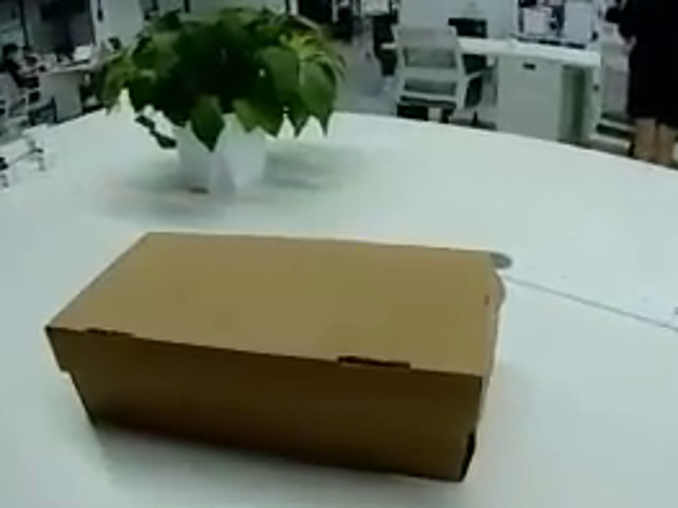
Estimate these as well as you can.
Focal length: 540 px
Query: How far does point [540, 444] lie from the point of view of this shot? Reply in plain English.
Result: Point [540, 444] has a depth from the camera of 34.0 cm.
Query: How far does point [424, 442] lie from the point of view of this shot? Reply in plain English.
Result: Point [424, 442] has a depth from the camera of 30.8 cm.
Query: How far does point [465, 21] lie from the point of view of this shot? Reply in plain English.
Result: Point [465, 21] has a depth from the camera of 505.0 cm.
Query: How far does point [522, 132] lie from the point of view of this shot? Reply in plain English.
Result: Point [522, 132] has a depth from the camera of 308.9 cm.
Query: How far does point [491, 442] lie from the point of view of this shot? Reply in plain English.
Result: Point [491, 442] has a depth from the camera of 34.7 cm.
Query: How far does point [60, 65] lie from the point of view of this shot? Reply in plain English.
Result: Point [60, 65] has a depth from the camera of 524.3 cm.
